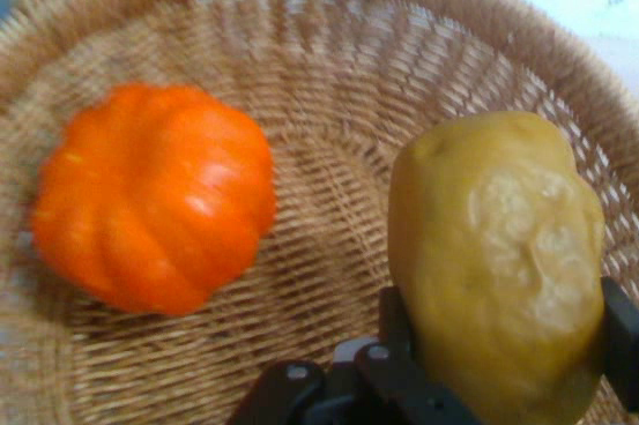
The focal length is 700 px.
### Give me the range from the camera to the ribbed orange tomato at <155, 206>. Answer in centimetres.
22.6 centimetres, roughly.

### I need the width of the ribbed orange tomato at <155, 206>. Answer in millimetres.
Looks like 77 millimetres.

